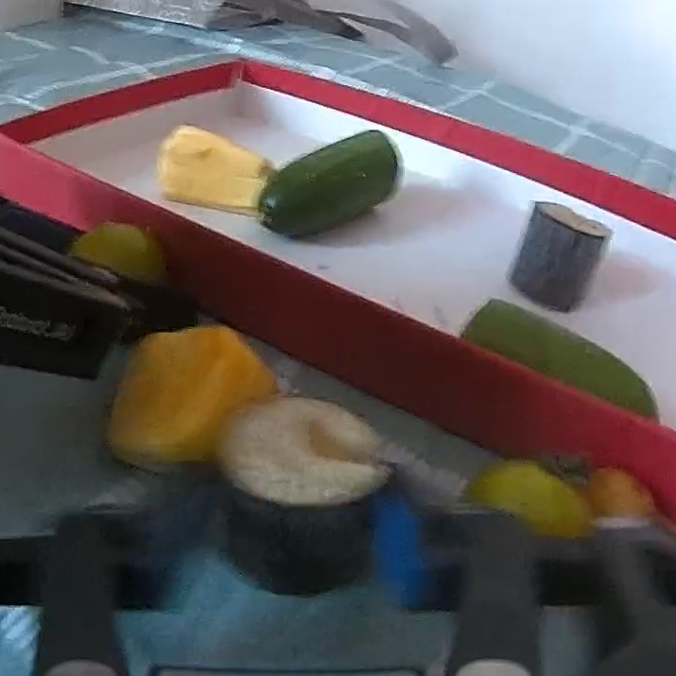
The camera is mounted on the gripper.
Should a gripper that must stay clear of the green fruit at (347, 178) avoid moving right from the yellow-green fruit at (127, 251), as seen by the camera? Return JSON. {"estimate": "yes"}
If you stuck a marker halfway between the yellow-green fruit at (127, 251) and the green fruit at (347, 178), which side of the marker would the green fruit at (347, 178) be on, right or left? Return JSON. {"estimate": "right"}
